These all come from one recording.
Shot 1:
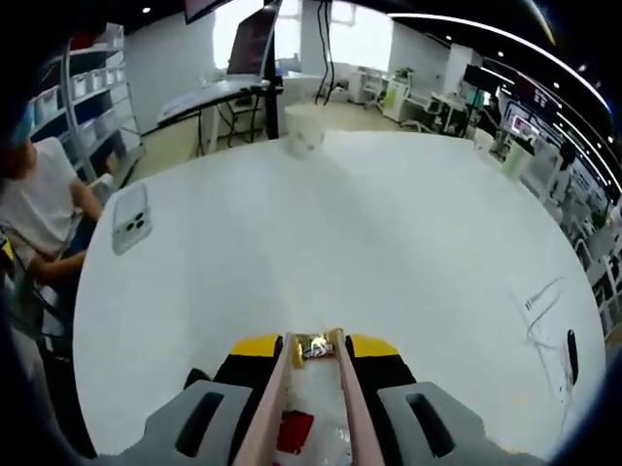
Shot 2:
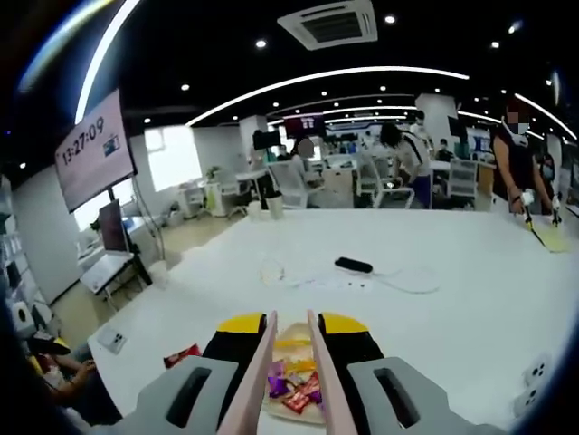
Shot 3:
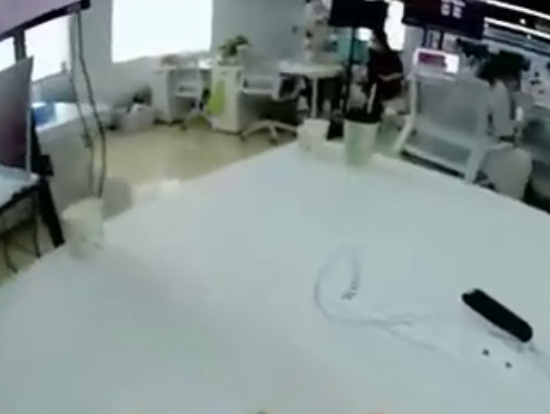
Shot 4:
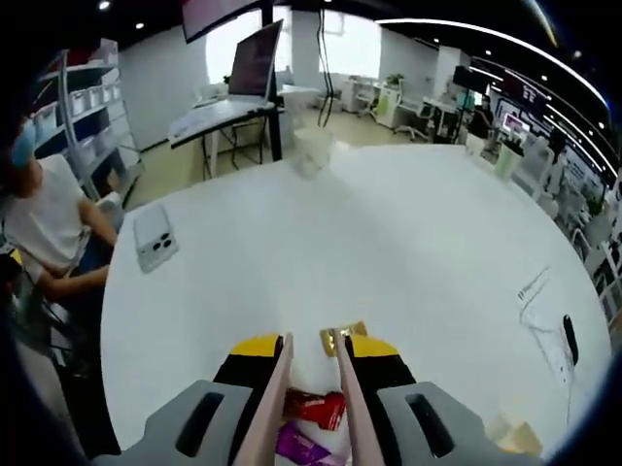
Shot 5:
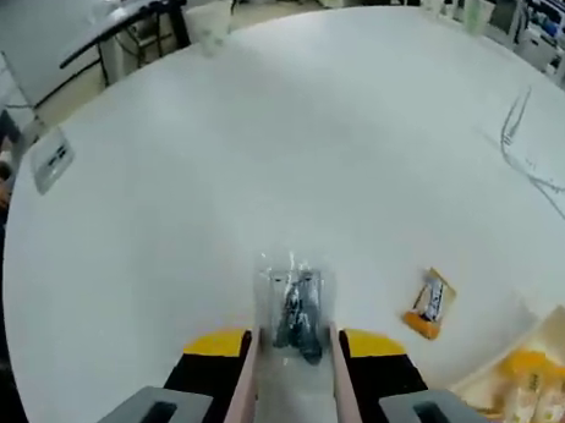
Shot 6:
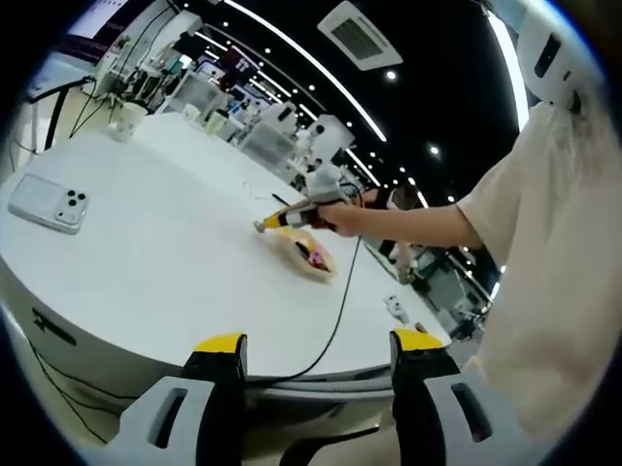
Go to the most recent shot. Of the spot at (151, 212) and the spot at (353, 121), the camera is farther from the spot at (353, 121).
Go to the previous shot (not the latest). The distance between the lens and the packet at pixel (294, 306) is 13 cm.
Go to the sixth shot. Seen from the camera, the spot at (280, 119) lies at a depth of 222 cm.
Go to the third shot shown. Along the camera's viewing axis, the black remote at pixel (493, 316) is 41 cm out.
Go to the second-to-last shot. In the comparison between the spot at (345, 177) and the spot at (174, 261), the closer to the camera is the spot at (174, 261).
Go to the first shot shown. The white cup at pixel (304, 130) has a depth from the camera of 29 cm.
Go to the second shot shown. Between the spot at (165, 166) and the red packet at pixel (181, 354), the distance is 527 cm.
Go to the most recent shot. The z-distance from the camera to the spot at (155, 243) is 22 cm.
